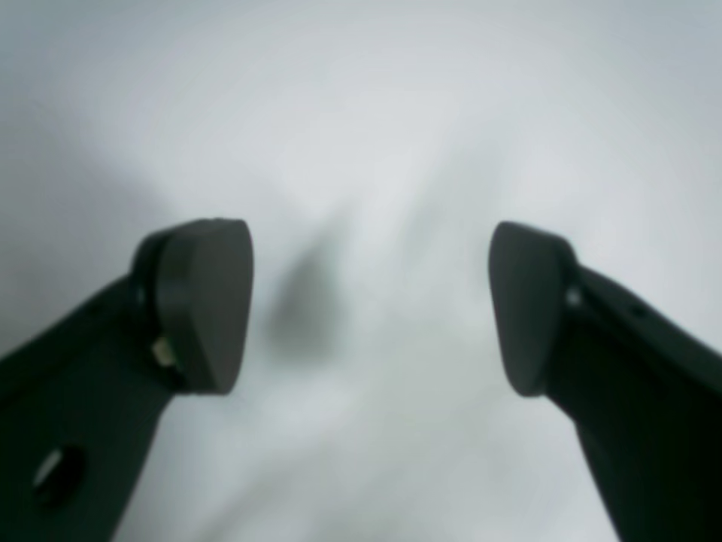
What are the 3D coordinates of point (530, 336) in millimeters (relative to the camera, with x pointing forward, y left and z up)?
(84, -35, -14)

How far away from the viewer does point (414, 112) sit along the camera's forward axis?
0.281m

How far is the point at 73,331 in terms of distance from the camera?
0.217 feet

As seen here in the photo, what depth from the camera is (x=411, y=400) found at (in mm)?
222

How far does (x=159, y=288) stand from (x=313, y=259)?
0.173 m

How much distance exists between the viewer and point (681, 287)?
0.823 ft

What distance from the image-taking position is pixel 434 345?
23.2cm

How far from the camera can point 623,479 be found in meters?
0.065

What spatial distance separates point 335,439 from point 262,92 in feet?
0.734

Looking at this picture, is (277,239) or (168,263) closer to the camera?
(168,263)

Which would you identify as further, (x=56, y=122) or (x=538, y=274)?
(x=56, y=122)

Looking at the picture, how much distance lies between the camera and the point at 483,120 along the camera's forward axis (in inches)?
11.11

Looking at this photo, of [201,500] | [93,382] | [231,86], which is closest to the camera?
[93,382]

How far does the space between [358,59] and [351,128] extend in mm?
59

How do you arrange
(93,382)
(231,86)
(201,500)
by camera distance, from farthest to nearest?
(231,86)
(201,500)
(93,382)

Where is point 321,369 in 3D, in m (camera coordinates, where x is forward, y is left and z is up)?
(0.225, 0.021, -0.054)

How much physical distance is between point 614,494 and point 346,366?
0.167 m

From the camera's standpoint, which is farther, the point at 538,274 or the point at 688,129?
the point at 688,129

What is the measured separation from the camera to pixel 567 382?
3.03 inches

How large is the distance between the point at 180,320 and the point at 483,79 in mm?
289

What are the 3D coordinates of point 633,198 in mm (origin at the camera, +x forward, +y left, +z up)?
(269, -181, 48)

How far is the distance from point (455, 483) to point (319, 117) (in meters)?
0.234

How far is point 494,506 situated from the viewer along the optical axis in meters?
0.209
